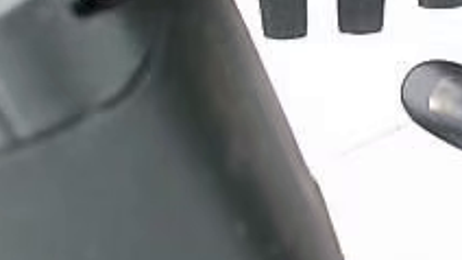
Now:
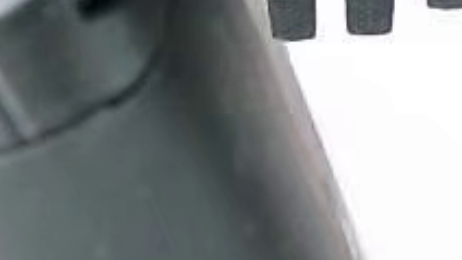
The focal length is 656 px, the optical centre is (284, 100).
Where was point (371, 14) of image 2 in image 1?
on the gripper
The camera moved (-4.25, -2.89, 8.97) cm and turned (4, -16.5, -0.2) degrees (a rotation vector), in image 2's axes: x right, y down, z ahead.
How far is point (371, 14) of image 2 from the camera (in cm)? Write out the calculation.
In image 1: it moves with the camera, so can't triangulate
Estimated depth ≈ 18.1 cm
